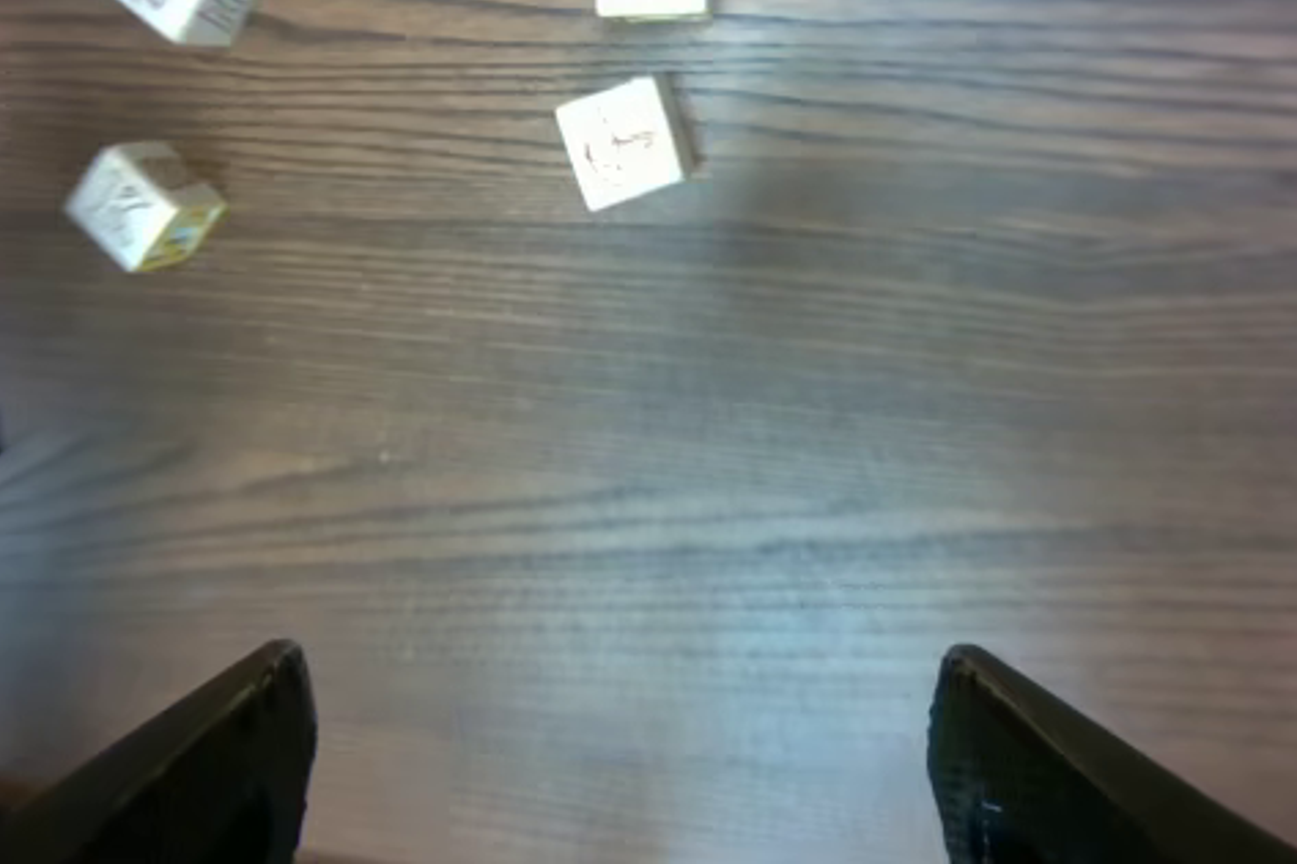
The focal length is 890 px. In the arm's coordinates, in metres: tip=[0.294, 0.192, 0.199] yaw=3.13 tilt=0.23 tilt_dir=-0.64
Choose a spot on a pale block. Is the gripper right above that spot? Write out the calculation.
Pale block: pixel (621, 133)
Going straight down, the gripper lands at: (739, 297)
Gap right in the picture: about -0.034 m
Gap up in the picture: about 0.052 m
Picture right, in the arm's axes = (cos(yaw), sin(yaw)) = (cos(3.13), sin(3.13)) = (-1.000, 0.012)
Picture up, in the arm's axes = (-sin(yaw), cos(yaw)) = (-0.012, -1.000)
Move = gap right * picture right + gap up * picture up = -0.034 * (-1.000, 0.012) + 0.052 * (-0.012, -1.000) = (0.033, -0.052) m
Target = tip + move = (0.294, 0.192) + (0.033, -0.052) = (0.327, 0.140) m
Length of the move = sqrt(0.033^2 + (-0.052)^2) = 0.062 m
Lined up (within 0.02 m)? 0.062 >= 0.02, so no
